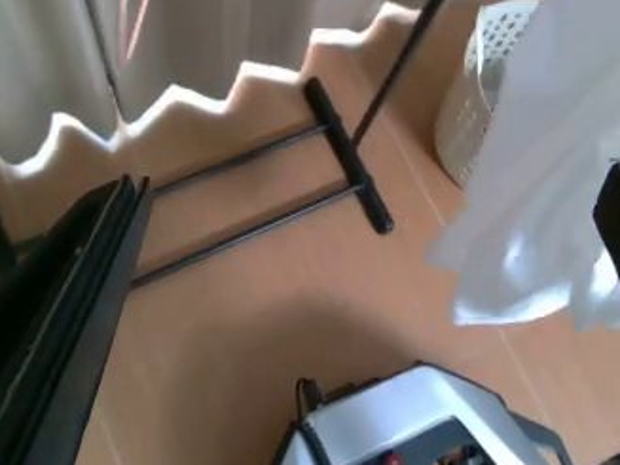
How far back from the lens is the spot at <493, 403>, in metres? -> That's 1.059 m.
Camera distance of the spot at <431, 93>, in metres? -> Maybe 1.538 m.
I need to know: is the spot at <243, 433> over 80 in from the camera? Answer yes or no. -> no
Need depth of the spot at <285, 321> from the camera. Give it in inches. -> Depth: 51.7 in.
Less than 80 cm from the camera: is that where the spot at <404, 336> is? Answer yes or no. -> no
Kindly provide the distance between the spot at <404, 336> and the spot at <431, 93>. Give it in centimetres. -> 61.1 cm
